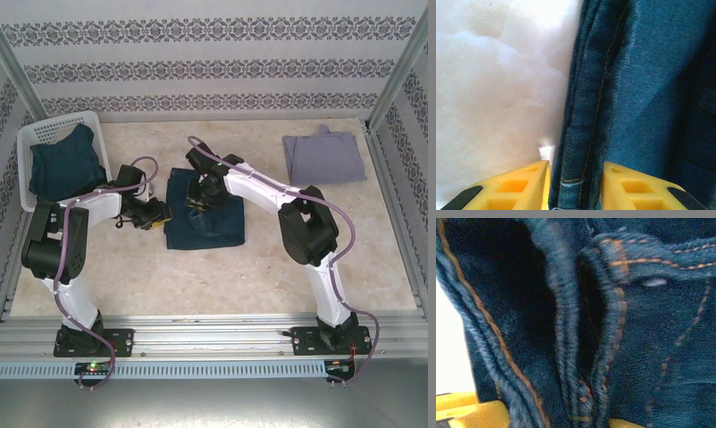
point column 452, row 353 camera range:
20.6 cm.
depth to point column 453, row 336:
19.9 cm.
estimated 3D distance, point column 452, row 353 to point column 453, row 336:
1.7 cm.
point column 672, row 236 z distance from camera:
10.9 cm.
point column 697, row 373 depth estimate:
10.6 cm.
